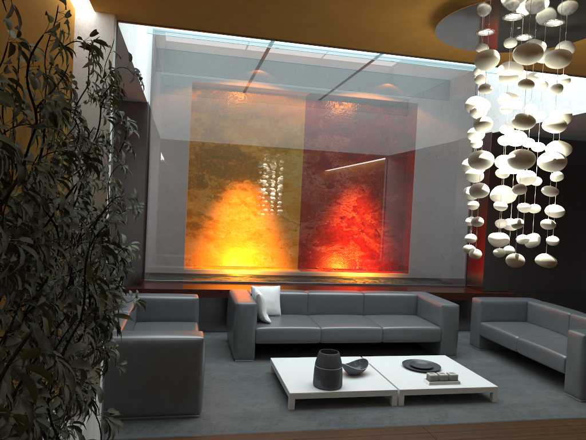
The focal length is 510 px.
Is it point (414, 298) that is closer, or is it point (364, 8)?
point (364, 8)

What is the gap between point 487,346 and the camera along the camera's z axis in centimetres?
663

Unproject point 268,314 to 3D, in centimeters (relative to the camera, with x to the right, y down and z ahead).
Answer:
(-31, 115, 623)

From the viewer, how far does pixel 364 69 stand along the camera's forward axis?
25.1ft

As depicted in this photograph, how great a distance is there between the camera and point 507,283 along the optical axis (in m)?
7.77

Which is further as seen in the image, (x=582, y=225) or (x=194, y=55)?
(x=582, y=225)

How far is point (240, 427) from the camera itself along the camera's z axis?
13.1 feet

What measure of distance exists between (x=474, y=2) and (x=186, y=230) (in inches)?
203

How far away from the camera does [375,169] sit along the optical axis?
25.5ft

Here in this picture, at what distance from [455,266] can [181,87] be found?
196 inches

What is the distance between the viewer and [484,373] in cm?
565

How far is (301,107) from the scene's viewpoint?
24.5 ft

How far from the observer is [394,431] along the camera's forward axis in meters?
4.04

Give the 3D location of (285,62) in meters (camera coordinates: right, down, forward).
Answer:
(-0.10, -2.29, 7.41)

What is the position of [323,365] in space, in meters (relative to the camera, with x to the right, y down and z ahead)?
(0.27, 1.29, 4.49)

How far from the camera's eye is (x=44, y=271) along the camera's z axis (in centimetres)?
164

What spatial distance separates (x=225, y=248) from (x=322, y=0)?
475cm

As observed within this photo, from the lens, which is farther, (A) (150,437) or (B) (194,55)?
(B) (194,55)

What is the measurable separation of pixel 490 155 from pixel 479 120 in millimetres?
219

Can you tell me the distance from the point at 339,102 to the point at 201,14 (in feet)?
14.6

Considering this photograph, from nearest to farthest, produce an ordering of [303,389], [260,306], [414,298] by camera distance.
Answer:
1. [303,389]
2. [260,306]
3. [414,298]

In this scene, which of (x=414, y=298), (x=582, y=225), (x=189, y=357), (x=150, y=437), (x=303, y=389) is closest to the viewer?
(x=150, y=437)

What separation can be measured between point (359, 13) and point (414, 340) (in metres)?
4.09
